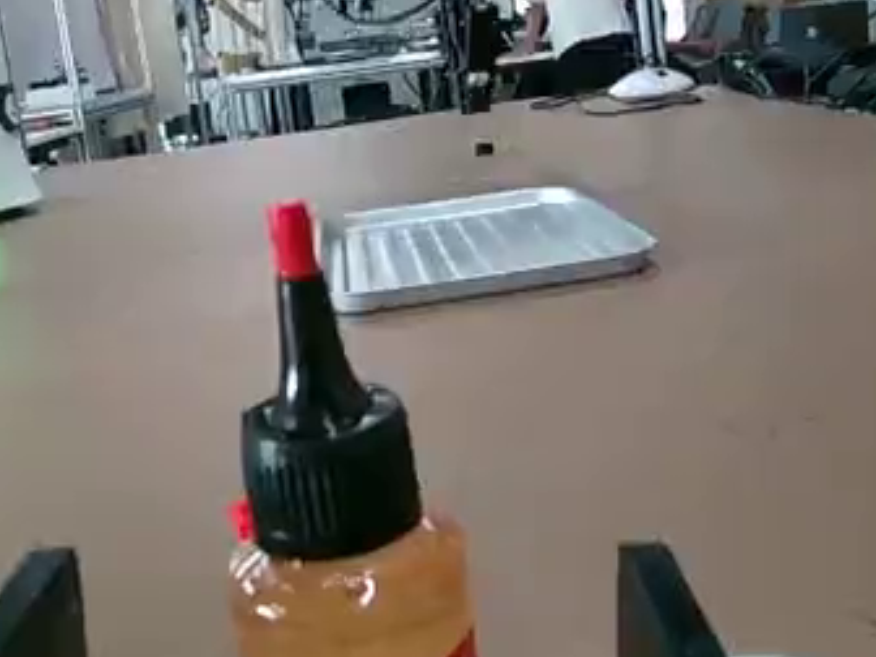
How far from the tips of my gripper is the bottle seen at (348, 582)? 1.3 inches
